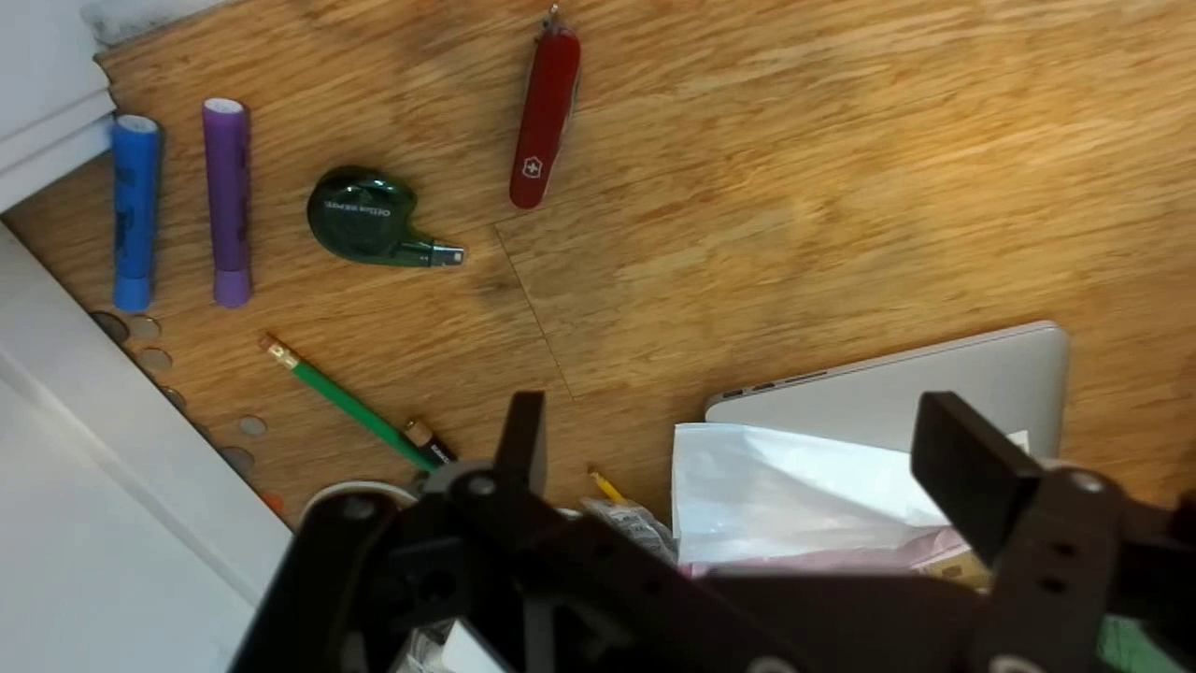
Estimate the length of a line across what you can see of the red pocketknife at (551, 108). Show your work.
True size ≈ 2.2 cm
Edge pixels: (523, 104), (570, 112)
Apparent size = √((570 - 523)² + (112 - 104)²) = 48 px
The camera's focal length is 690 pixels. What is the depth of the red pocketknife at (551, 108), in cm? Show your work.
Distance = focal length · true size / apparent size = 690 · 2.2 / 48 = 31.6 cm
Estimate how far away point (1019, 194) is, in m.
0.361
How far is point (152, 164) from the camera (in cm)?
34.6
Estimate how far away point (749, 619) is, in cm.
7.7
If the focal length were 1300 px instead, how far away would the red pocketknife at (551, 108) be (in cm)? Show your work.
Distance = focal length · true size / apparent size = 1300 · 2.2 / 48 = 59.6 cm
